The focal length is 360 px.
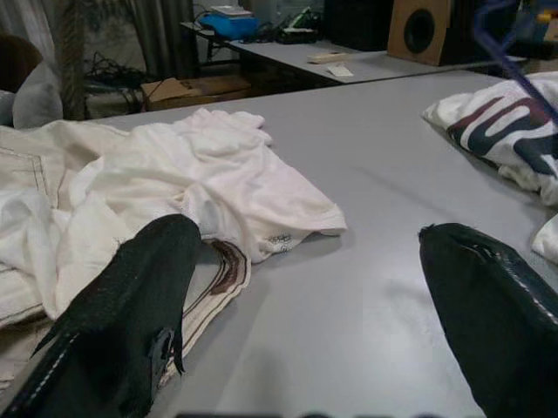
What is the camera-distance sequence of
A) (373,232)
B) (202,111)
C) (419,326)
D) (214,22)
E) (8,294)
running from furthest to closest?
1. (214,22)
2. (202,111)
3. (373,232)
4. (419,326)
5. (8,294)

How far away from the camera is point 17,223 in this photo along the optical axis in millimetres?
185

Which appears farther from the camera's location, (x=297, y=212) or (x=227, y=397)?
(x=297, y=212)

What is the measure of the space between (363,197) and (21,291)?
0.302m

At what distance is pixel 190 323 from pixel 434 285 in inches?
6.81

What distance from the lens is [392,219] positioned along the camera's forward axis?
1.119 ft

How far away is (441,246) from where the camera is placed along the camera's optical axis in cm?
8.7

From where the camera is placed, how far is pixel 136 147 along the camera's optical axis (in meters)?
0.371

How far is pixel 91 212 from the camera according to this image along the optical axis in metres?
0.225

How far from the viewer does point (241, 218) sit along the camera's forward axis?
0.908ft

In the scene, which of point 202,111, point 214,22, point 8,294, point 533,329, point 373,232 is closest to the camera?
point 533,329

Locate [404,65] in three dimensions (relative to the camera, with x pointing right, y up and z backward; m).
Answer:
(0.324, 0.376, -0.901)

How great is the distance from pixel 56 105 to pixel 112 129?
78.6 cm

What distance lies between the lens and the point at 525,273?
0.220 ft

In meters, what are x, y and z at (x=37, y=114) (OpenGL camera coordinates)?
(-0.696, 0.277, -1.001)

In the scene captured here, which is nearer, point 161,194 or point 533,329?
point 533,329

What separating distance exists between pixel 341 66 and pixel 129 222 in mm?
791

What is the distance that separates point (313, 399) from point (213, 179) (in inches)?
9.26

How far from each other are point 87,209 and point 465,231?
0.222m

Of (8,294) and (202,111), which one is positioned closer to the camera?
(8,294)

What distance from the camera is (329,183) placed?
1.315 feet

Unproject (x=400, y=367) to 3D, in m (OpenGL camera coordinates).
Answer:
(0.074, -0.096, -0.215)

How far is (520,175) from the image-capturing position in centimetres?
37.9
